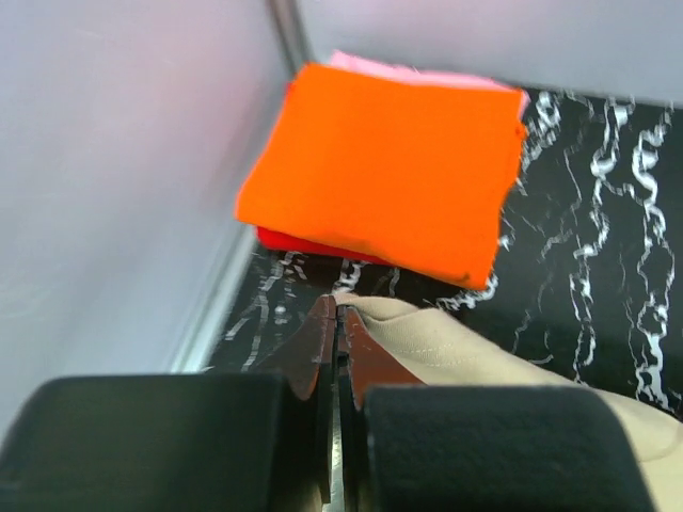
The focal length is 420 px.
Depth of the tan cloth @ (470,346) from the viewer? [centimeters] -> 28.6 centimeters.
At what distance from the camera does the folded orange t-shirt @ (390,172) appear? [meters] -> 0.368 meters.
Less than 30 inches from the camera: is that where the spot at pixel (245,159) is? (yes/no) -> Yes.
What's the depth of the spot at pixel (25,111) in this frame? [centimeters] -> 25.0 centimeters.
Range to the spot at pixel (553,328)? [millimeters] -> 383 millimeters.
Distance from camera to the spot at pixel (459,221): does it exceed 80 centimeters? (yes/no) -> No.
